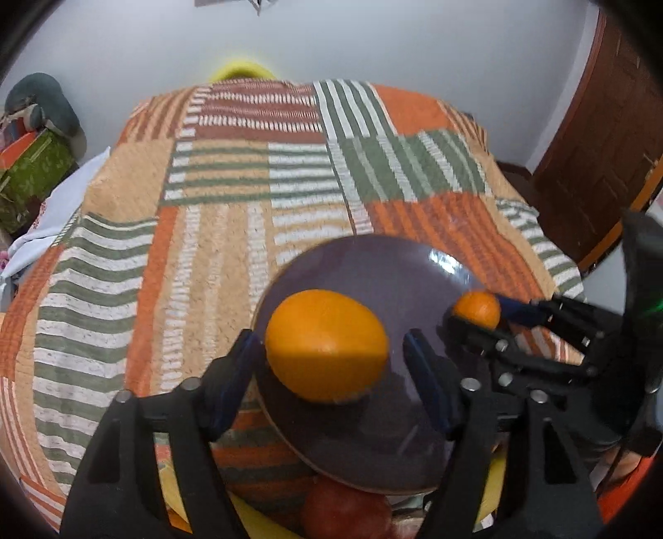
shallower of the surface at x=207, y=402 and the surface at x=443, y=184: the surface at x=207, y=402
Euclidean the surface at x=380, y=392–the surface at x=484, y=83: 1.595 m
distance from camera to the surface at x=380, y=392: 0.145 m
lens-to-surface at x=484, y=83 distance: 0.953 m
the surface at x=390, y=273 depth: 0.199 m
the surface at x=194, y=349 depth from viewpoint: 0.146 m
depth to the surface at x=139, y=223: 0.198 m
